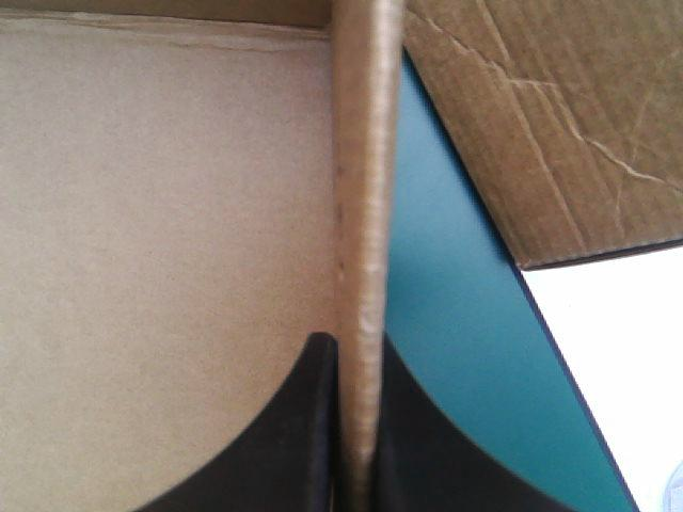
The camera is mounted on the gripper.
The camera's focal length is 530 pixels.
How far back from the lens is point <613, 304>? Answer: 197 mm.
Are the camera and point <581, 353> more than 80 mm apart? Return a boolean. Answer: True
What depth would a depth sensor at the camera report for point <274, 469>? Answer: 68 mm.
Compare point <60, 432> with point <348, 468>: which one is closer to the camera? Answer: Point <348, 468>.
